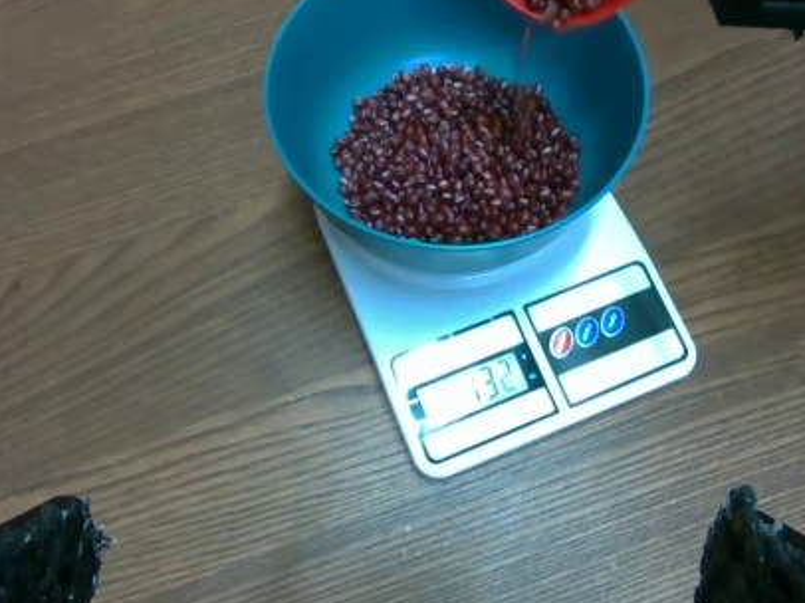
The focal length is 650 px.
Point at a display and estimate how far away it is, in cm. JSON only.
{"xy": [484, 383], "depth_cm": 31.7}
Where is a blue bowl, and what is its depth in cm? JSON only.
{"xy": [405, 8], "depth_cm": 33.4}
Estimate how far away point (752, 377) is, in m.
0.33
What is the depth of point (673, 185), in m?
0.38
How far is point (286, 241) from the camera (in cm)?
36.9
